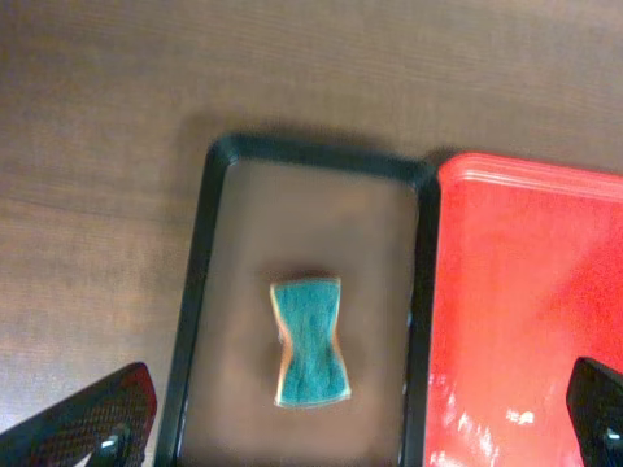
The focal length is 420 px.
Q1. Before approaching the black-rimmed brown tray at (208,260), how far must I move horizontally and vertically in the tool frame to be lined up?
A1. 12.7 cm left; 9.7 cm down

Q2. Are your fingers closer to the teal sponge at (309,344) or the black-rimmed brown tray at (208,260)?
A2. teal sponge

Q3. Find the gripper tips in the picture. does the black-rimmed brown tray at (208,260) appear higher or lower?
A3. higher

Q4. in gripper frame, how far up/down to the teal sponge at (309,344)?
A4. 14.4 cm down

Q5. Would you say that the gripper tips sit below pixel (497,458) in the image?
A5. no

